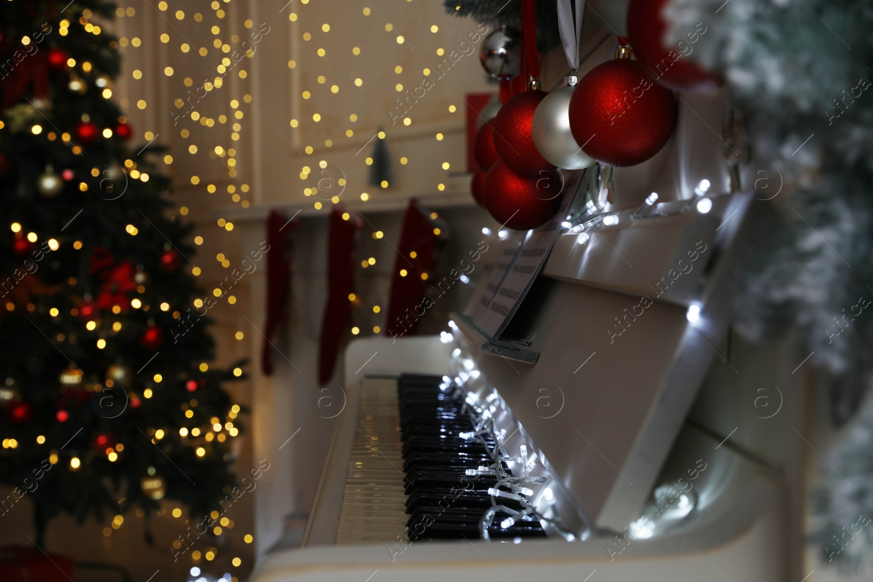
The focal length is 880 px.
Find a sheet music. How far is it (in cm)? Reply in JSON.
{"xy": [526, 265], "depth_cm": 136.1}
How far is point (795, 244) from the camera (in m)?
0.69
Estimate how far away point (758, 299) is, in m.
0.70
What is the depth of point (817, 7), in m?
0.68
